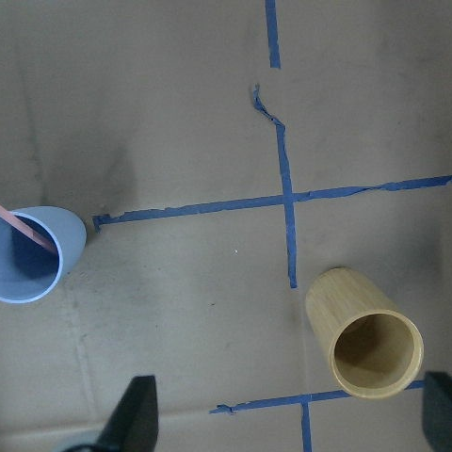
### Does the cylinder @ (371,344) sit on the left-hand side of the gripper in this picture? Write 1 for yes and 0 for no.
0

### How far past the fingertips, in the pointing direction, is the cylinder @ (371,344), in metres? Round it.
0.28 m

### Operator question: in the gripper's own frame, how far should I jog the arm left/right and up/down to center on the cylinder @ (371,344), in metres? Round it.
right: 0.11 m / down: 0.09 m

